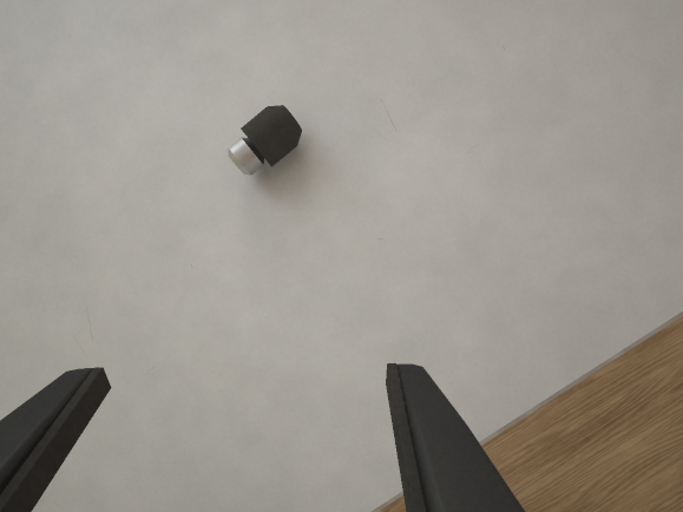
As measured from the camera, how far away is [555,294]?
0.178 m

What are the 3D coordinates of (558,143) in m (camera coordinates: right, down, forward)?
(0.105, -0.054, 0.194)

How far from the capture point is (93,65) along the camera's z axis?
26.4cm

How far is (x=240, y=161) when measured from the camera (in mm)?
201

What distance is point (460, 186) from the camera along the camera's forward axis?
0.198 metres

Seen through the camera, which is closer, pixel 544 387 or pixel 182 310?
pixel 544 387

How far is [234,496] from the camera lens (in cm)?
18.3

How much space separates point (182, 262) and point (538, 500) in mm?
1051

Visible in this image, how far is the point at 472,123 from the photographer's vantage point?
0.204 metres

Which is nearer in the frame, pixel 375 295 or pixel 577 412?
pixel 375 295

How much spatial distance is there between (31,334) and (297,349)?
0.532ft

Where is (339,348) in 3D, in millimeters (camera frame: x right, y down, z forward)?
(-1, 45, 190)

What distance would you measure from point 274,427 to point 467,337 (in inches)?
3.96

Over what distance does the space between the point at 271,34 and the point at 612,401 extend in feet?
3.551

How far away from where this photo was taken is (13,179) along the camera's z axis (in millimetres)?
254

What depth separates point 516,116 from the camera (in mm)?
201

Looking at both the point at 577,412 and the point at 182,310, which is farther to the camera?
the point at 577,412
